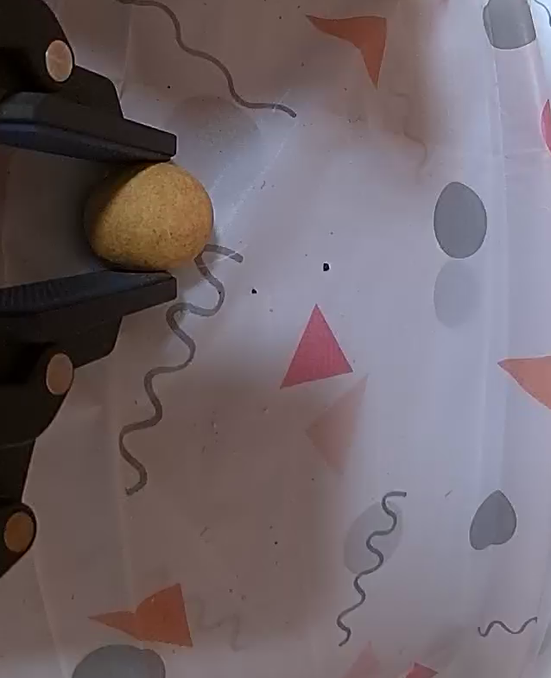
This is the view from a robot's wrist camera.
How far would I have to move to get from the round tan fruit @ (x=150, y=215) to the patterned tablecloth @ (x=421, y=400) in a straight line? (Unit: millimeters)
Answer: About 128 mm apart.
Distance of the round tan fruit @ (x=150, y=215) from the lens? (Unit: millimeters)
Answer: About 106 mm from the camera.
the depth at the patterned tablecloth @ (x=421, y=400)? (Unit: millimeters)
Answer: Approximately 194 mm.
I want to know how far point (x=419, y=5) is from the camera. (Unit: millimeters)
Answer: I'd say 171 mm.
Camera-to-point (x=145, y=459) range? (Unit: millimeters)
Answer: 130 mm, roughly.
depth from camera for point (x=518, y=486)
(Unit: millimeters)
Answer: Roughly 218 mm.
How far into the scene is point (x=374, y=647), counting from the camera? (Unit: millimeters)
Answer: Approximately 195 mm.
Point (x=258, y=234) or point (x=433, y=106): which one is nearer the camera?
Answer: point (x=258, y=234)
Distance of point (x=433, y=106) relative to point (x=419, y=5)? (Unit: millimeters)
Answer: roughly 42 mm
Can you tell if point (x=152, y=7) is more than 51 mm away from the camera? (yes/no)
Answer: Yes
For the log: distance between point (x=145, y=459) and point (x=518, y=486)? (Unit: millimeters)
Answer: About 170 mm apart.
